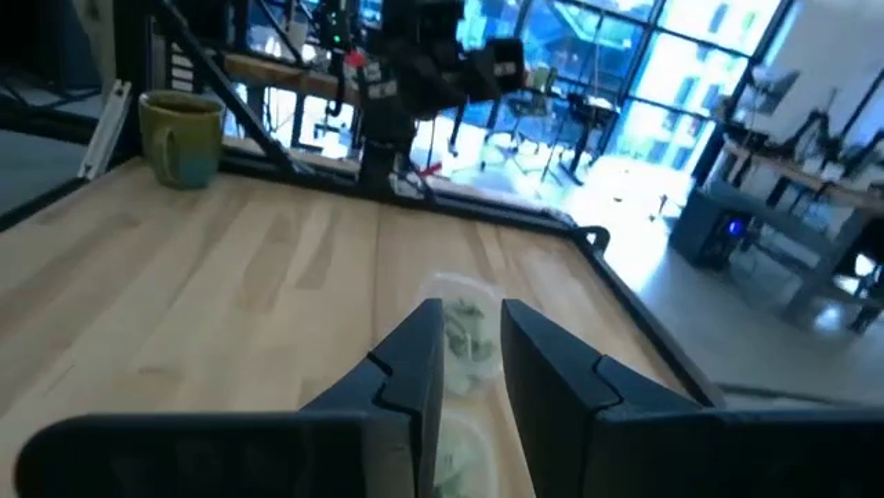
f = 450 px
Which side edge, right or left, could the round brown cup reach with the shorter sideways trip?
left

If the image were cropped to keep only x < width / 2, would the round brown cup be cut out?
no

